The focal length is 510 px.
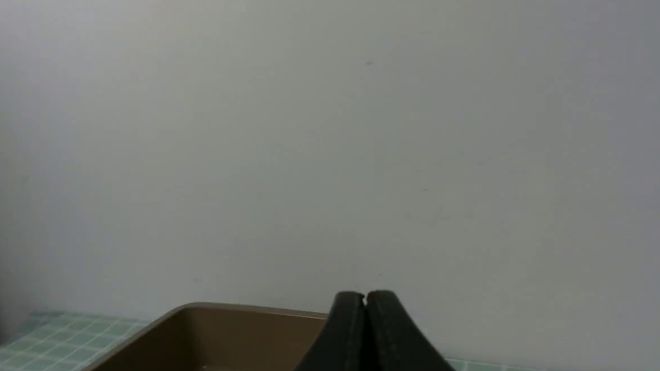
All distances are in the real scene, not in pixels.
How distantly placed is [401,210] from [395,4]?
0.795 feet

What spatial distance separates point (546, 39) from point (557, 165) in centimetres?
13.4

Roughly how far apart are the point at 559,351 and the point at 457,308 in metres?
0.13

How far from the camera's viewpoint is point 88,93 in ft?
2.44

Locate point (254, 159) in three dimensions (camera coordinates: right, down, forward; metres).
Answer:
(-0.100, -0.034, 0.682)

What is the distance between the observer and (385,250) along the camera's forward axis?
0.67m

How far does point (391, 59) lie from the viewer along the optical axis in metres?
0.57

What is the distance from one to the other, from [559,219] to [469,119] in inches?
6.09

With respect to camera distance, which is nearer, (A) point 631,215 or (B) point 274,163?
(A) point 631,215

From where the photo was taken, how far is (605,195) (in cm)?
54.8

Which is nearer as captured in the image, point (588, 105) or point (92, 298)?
point (588, 105)

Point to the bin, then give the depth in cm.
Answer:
(191,318), 73.8 cm

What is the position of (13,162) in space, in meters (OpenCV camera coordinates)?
(-0.508, -0.037, 0.847)

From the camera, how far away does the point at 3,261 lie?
37.20 inches

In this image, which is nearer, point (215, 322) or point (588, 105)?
point (588, 105)

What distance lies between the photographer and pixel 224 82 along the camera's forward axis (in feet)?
2.16

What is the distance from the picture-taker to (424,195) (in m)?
0.62

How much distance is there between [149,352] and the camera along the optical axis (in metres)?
0.69
